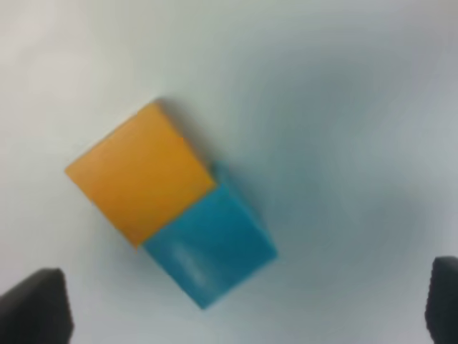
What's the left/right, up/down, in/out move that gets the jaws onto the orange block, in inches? 1.4 in to the left, 0.2 in up, 2.6 in forward
